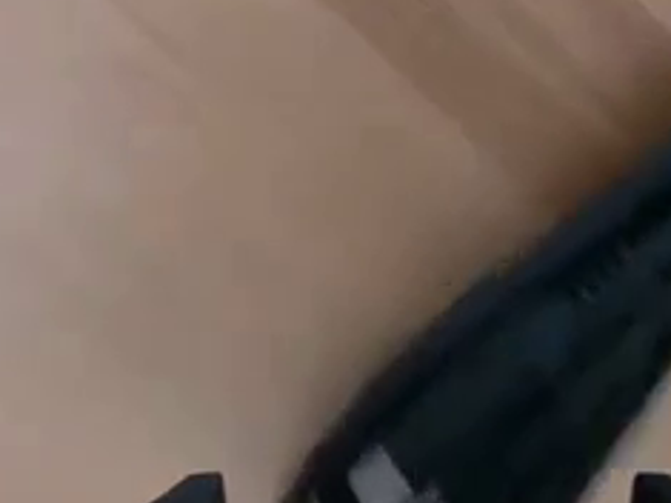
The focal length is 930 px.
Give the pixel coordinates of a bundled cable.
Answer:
[592,387]

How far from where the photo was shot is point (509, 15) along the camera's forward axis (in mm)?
124

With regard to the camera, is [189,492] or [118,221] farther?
[118,221]

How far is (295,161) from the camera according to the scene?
0.127 meters

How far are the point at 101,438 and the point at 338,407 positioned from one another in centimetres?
3.5

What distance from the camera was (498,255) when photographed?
0.423ft

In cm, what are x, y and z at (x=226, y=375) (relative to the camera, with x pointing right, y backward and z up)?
(-1.5, -13.1, -1.8)

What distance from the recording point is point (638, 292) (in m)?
0.113

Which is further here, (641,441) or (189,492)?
(641,441)

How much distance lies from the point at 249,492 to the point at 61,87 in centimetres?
6.3

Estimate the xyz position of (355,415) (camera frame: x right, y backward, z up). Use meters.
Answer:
(0.003, -0.119, -0.022)

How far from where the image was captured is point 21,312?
12.9cm

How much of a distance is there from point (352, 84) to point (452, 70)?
0.013 m

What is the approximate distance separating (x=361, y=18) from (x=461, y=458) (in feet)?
0.192

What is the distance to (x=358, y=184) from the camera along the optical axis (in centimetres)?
12.7

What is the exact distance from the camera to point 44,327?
13.0 cm

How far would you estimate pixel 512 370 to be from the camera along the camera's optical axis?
11.3 centimetres
